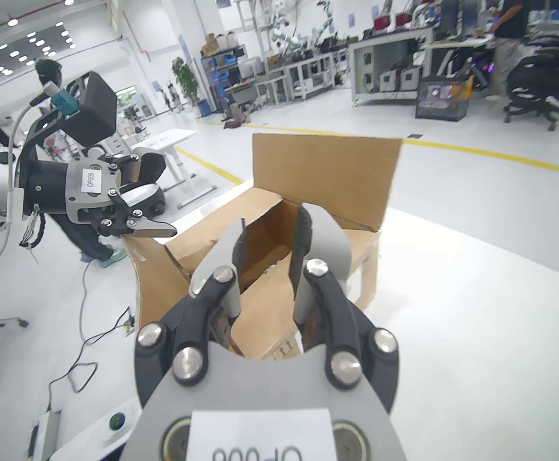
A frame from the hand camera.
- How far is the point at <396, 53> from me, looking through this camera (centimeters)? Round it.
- roughly 278 cm
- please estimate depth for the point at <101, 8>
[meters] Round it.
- roughly 4.56 m
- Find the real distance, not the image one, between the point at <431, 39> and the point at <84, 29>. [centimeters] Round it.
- roughly 724 cm
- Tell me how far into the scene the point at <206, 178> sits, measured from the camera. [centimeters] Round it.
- roughly 266 cm
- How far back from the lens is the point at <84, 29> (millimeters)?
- roughly 4514 mm
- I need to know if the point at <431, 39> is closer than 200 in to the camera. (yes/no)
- yes
